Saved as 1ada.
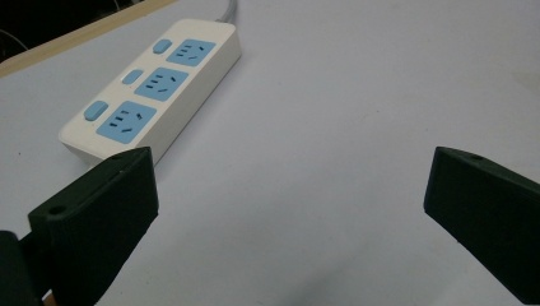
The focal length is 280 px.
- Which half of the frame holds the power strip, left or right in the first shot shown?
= left
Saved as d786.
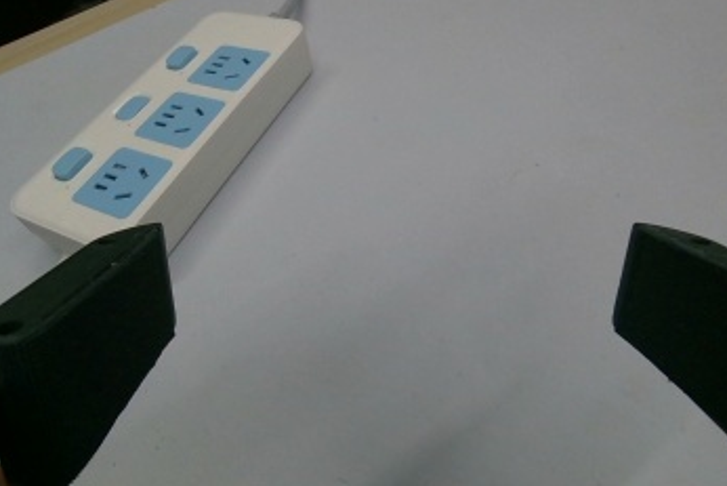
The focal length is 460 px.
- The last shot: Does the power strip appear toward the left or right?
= left
